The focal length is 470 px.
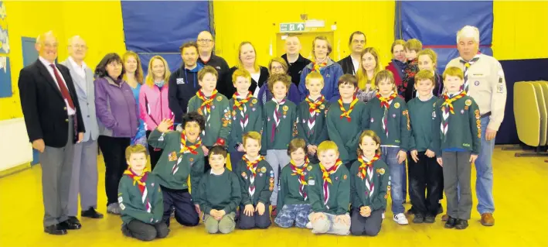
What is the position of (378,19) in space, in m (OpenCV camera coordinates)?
(1.74, -1.73, 7.85)

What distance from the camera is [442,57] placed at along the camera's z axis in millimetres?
7598

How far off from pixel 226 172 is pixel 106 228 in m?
1.08

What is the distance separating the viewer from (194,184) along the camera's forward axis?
3.91 m

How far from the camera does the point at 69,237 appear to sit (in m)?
3.60

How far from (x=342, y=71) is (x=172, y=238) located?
2.08 m

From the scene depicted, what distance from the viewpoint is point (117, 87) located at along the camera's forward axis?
4137mm

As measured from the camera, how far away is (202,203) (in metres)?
3.80

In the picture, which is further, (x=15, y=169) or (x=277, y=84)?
(x=15, y=169)

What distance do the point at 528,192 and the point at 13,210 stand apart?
5.00 meters

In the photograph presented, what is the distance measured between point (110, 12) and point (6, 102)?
2.44 metres

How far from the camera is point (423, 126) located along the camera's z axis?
3.71 metres

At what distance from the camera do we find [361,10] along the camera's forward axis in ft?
25.7

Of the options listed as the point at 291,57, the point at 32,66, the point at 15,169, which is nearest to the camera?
the point at 32,66

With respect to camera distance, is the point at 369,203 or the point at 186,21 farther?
the point at 186,21

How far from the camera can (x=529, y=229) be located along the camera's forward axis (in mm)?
3588

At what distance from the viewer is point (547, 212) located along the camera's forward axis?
158 inches

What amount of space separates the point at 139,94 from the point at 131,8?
4.06 meters

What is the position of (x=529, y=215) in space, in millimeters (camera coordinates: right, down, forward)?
(2145, 771, 3936)

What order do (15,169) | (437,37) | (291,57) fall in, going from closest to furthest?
(291,57) → (15,169) → (437,37)

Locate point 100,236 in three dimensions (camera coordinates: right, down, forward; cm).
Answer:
(-133, 87, 362)

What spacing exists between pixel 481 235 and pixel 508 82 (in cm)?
499

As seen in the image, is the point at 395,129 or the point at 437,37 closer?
the point at 395,129
